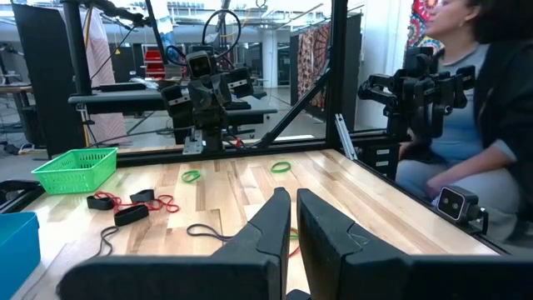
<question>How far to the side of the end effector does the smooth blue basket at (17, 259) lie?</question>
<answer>Left by 307 mm</answer>
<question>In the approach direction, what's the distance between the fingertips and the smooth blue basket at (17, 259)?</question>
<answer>About 156 mm</answer>
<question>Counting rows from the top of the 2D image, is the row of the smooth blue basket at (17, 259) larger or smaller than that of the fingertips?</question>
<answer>Larger</answer>
